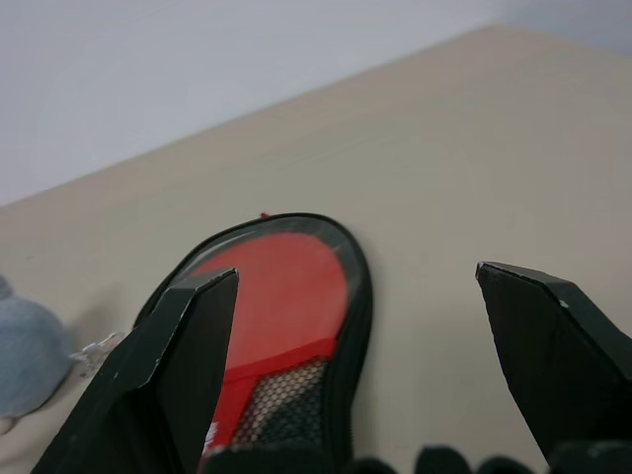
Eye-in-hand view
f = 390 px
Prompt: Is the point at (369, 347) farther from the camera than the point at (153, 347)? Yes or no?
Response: Yes.

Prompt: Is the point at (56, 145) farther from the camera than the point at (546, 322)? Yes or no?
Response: Yes.

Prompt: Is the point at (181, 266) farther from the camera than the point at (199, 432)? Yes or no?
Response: Yes.

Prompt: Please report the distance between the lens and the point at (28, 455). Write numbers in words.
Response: Nine inches.

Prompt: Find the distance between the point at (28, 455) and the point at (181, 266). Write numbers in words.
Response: Six inches.

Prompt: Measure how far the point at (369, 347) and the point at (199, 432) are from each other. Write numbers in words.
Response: Six inches.

